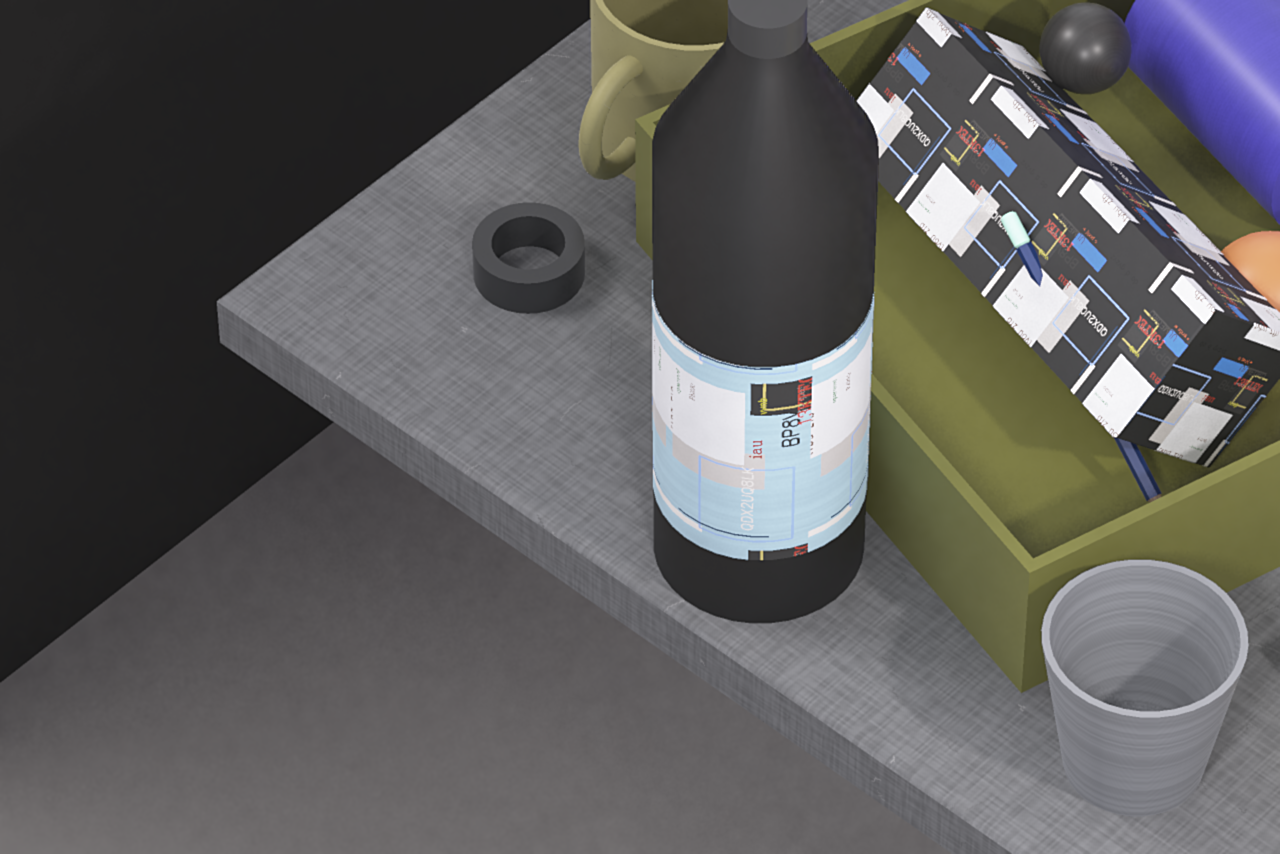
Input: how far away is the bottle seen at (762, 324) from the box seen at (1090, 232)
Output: The distance is about 0.7 ft.
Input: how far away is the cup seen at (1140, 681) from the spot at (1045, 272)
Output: The distance is about 0.6 ft.
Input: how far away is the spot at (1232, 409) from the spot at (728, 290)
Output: The distance is about 0.9 ft.
